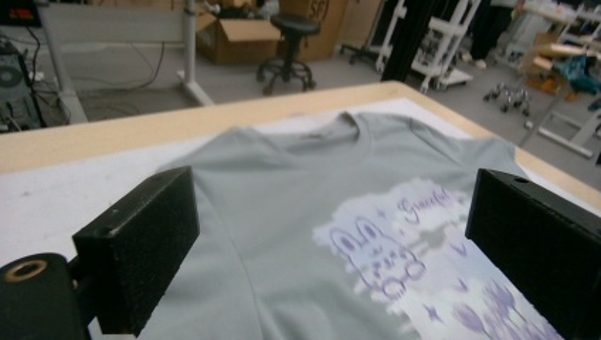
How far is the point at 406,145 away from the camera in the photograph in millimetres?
424

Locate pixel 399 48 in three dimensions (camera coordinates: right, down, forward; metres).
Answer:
(0.415, -0.520, 1.304)

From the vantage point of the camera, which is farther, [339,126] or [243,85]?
[243,85]

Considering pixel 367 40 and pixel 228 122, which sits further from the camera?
pixel 367 40

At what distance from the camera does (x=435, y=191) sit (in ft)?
1.15

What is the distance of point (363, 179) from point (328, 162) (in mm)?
44

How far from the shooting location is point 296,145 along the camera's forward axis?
0.35 m

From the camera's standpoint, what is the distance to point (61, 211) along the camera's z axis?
225mm

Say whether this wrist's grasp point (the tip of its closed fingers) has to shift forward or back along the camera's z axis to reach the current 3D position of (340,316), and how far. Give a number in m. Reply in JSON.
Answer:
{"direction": "forward", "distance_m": 0.095}

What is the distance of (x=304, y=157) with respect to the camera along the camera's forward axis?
1.137 ft

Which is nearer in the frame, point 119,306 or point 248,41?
point 119,306

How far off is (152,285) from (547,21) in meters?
5.93

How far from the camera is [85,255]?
0.06 m

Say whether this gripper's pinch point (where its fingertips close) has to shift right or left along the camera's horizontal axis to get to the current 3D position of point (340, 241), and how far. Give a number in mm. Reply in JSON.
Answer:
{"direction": "right", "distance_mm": 24}

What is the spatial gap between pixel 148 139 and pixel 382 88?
472 mm

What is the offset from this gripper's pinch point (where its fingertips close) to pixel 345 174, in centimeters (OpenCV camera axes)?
(3.8, -0.3, 22.4)

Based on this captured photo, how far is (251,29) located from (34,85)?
127.3 cm

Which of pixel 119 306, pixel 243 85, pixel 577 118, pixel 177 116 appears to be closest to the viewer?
pixel 119 306

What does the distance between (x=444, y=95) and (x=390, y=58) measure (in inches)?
67.02

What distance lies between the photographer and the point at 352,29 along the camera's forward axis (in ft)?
9.75

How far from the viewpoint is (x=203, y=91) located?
184.0cm

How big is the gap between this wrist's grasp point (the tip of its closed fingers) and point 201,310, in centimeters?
13.3

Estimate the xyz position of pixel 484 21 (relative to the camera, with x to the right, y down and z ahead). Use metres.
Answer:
(2.230, -1.823, 3.727)

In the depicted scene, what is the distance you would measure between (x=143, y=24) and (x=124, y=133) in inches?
56.41

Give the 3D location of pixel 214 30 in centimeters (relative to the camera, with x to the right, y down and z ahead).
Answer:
(-58.5, -95.2, 207.3)

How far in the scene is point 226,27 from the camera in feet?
6.60

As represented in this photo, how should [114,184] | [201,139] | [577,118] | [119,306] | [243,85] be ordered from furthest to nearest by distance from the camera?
1. [577,118]
2. [243,85]
3. [201,139]
4. [114,184]
5. [119,306]
